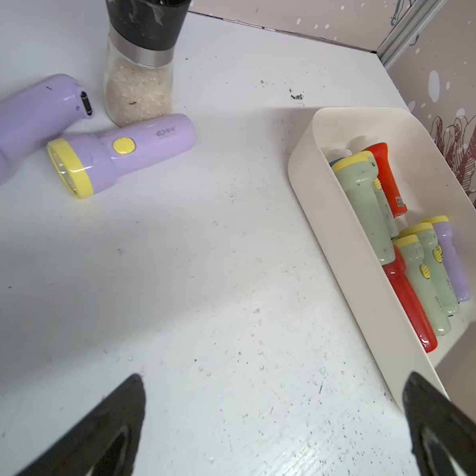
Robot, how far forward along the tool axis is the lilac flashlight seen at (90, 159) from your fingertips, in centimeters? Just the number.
14.6
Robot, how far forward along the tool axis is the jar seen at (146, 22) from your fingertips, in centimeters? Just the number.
17.1
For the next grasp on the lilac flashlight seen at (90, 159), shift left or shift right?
left
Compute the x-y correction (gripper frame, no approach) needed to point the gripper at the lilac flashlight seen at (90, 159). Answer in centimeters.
left: 14.1, up: 4.2
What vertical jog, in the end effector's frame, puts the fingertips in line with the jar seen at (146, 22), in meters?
up: 0.127
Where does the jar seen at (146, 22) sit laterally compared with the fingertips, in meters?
left: 0.090
